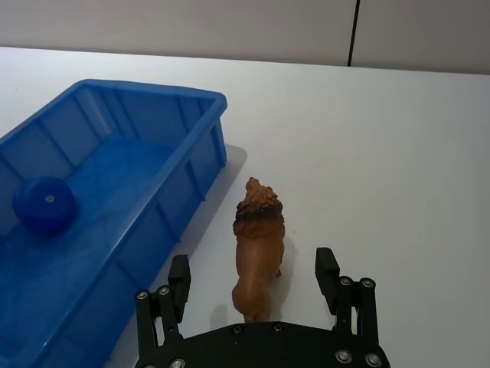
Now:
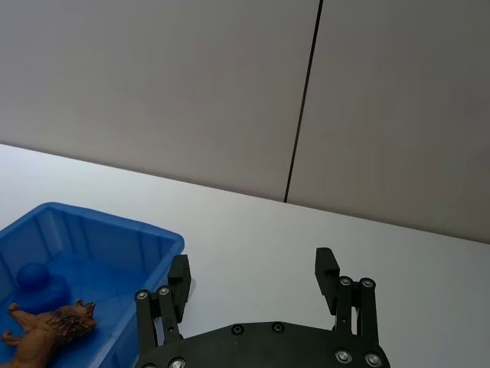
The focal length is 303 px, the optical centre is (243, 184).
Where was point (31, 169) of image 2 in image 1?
[76, 68]
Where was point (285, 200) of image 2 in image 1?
[349, 64]
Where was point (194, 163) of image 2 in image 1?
[237, 35]
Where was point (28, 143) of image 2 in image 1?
[70, 44]
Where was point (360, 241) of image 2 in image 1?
[451, 98]
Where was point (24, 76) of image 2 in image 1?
out of view
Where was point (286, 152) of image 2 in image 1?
out of view
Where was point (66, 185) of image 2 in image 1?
[109, 77]
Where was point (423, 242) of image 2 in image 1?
out of view
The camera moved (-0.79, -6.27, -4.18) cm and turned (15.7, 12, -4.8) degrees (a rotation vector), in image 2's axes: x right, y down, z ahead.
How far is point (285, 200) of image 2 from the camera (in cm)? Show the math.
In image 1: (349, 64)
Lens distortion: small
Without the rotation = (349, 64) rotated by (-15.7, -12, 4.8) degrees = (283, 162)
Disparity in y = 162 - 200 = -38 px
Pixels from centre = 162 - 184 = -22 px
Depth = (focal length · move down - pixels from centre · move ahead) / disparity = (303 · (-6.27) - (-22) · (-4.18)) / (-38) = (-1899.81 - 91.96) / (-38) = -1991.77 / (-38) = 52.4 cm
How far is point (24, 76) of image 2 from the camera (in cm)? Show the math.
In image 1: out of view, so can't triangulate
Estimated depth ≈ 50.8 cm
